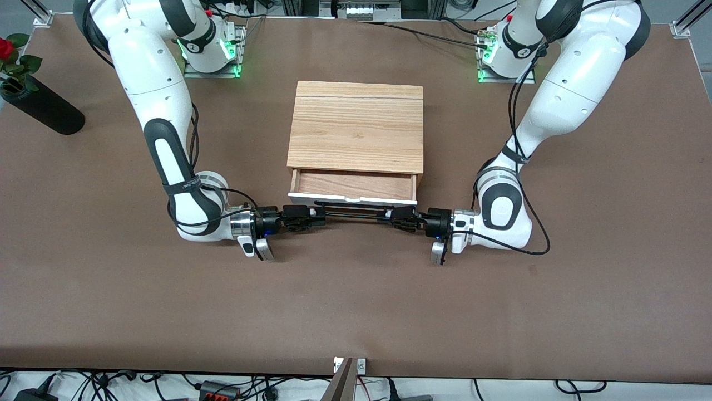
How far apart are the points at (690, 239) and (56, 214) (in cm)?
190.0
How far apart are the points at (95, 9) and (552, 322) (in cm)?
128.0
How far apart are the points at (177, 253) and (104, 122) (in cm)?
54.0
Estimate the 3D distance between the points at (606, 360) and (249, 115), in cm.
127.6
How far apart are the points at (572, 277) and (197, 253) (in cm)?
108.8
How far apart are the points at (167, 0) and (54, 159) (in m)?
0.807
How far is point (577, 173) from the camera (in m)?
1.146
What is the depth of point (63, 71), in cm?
127.6
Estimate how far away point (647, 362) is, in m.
0.968
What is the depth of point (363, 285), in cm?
103.5
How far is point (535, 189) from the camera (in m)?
1.126
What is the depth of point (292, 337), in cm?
98.9
